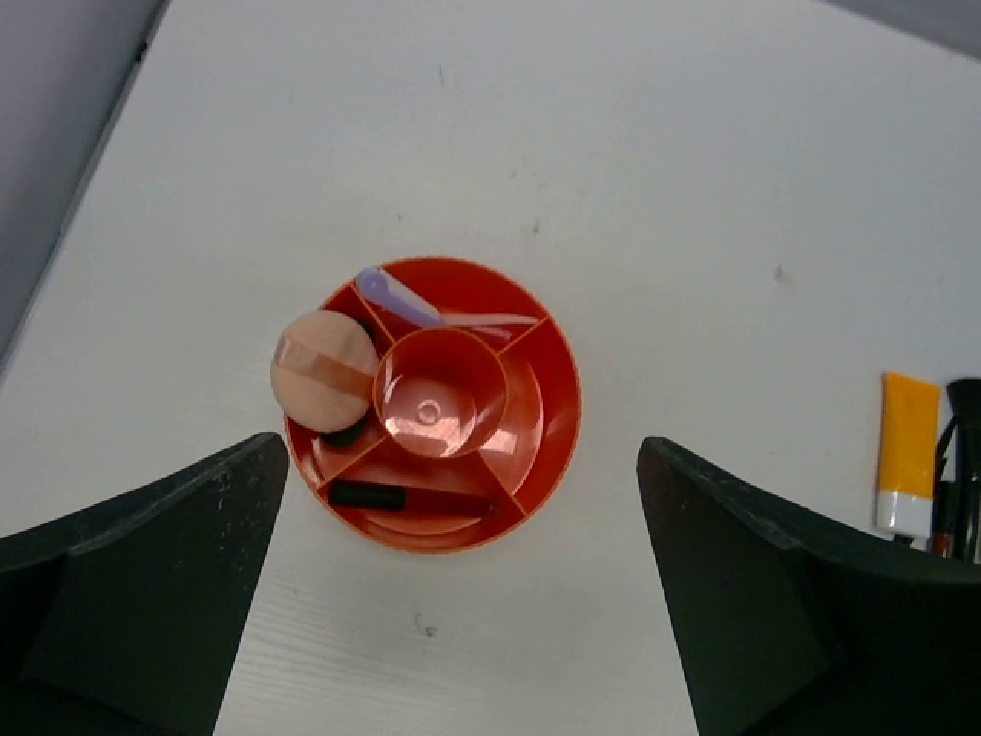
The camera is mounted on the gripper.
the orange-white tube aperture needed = 3.6 centimeters
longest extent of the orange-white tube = 11.4 centimeters
